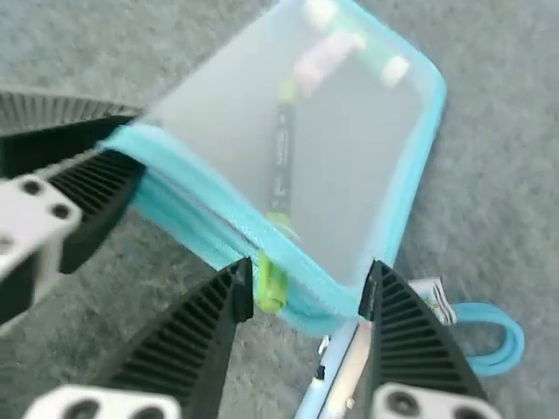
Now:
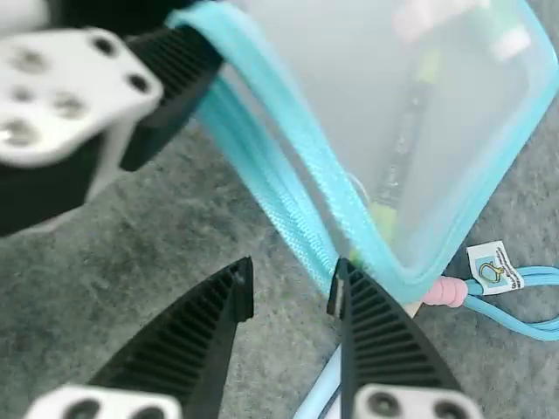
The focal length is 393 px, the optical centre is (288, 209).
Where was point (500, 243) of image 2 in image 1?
[438, 279]
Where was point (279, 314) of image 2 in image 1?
[242, 380]
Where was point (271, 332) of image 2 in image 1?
[236, 398]
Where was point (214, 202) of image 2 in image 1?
[170, 281]
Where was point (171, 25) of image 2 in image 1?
[102, 149]
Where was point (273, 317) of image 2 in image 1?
[237, 383]
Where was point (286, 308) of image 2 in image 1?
[248, 373]
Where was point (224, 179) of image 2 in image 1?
[179, 257]
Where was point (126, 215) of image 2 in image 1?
[89, 302]
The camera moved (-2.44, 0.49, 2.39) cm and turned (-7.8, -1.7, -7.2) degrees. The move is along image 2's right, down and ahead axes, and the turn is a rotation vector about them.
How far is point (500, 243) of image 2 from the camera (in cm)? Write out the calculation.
In image 1: (438, 279)
Lens distortion: small
With the camera's turn undone = (438, 279) rotated by (7.8, 1.7, 7.2) degrees = (442, 244)
Shift in x = 442 − 500 = -58 px
Pixels from centre = 442 − 288 = 154 px
Depth = (focal length × move right − pixels from centre × move ahead) ÷ shift = (393 × (-2.44) − 154 × 2.39) ÷ (-58) = (-958.92 − 368.06) ÷ (-58) = -1326.98 ÷ (-58) = 22.9 cm
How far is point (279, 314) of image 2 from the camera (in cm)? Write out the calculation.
In image 1: (242, 380)
Lens distortion: small
With the camera's turn undone = (242, 380) rotated by (7.8, 1.7, 7.2) degrees = (239, 313)
Shift in x = 239 − 279 = -40 px
Pixels from centre = 239 − 288 = -49 px
Depth = (focal length × move right − pixels from centre × move ahead) ÷ shift = (393 × (-2.44) − (-49) × 2.39) ÷ (-40) = (-958.92 − (-117.11)) ÷ (-40) = -841.81 ÷ (-40) = 21.0 cm
